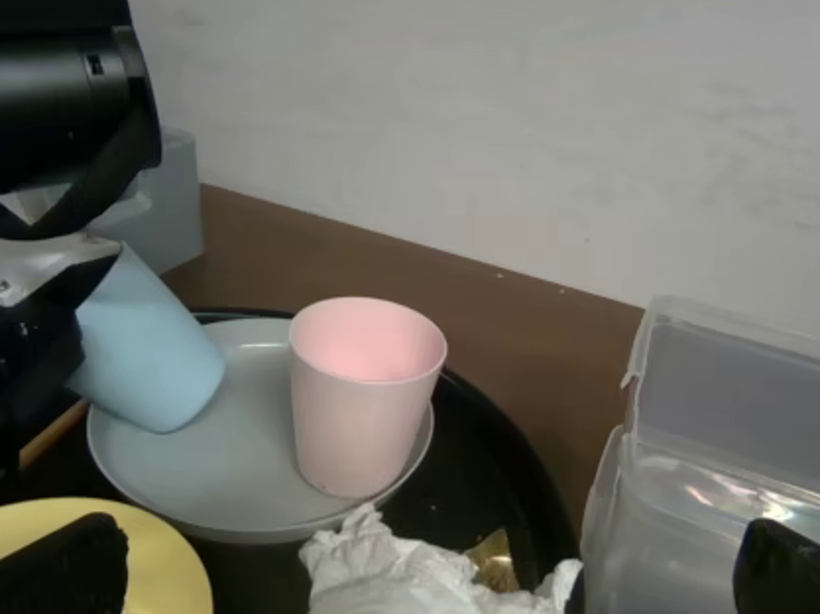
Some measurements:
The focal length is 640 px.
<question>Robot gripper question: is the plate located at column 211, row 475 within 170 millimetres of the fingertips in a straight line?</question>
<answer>No.</answer>
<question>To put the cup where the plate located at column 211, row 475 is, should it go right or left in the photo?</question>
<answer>Left.</answer>
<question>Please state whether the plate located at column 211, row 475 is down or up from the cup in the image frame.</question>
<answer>Down.</answer>
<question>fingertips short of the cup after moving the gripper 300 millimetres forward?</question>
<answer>No.</answer>
